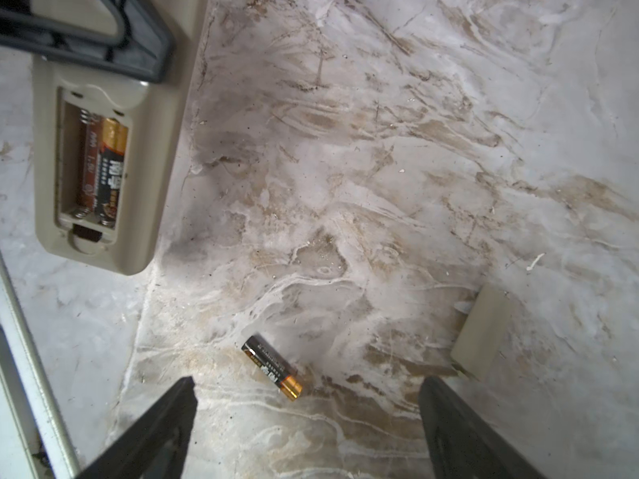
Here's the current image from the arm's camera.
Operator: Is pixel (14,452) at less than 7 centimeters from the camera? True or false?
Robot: false
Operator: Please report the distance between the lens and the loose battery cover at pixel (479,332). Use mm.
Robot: 176 millimeters
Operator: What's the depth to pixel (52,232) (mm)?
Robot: 114 millimeters
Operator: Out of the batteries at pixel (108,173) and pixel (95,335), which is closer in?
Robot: the batteries at pixel (108,173)
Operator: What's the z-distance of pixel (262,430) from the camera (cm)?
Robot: 16.1 centimeters
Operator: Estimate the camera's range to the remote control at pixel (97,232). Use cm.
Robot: 12.1 centimeters
